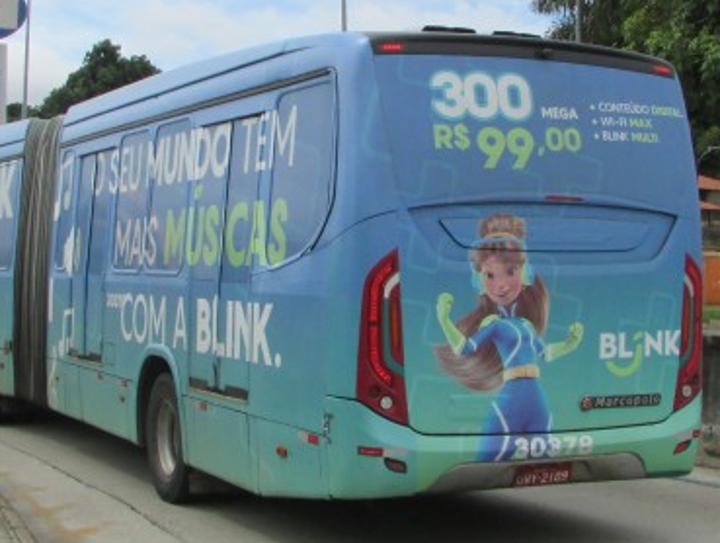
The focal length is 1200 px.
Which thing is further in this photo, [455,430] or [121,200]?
[121,200]

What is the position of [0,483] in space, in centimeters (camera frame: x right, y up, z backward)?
(-298, -176, -992)

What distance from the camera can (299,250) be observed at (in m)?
6.99

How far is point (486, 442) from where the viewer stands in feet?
22.1

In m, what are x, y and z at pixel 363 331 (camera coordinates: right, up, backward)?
(0.02, -0.32, -6.54)

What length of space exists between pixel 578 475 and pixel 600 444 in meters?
0.22

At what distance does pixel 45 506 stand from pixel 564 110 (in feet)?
15.9

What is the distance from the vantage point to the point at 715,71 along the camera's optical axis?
18416mm

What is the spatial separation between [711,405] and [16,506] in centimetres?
604

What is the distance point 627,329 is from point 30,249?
6645 millimetres

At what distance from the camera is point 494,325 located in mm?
6839

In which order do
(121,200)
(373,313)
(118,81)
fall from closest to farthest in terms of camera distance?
1. (373,313)
2. (121,200)
3. (118,81)

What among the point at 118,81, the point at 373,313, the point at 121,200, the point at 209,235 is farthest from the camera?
the point at 118,81

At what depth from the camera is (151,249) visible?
29.6ft

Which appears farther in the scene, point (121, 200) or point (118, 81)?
point (118, 81)

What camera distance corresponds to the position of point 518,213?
6.94 m

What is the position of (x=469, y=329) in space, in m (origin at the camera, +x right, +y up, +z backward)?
(0.60, -0.32, -6.75)

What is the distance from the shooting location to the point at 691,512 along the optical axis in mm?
8878

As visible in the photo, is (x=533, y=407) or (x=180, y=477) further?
(x=180, y=477)

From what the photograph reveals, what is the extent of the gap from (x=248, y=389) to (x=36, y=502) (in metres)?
2.65

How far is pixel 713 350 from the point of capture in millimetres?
10941

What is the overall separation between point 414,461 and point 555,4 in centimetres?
2476

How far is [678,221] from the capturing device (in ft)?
24.9
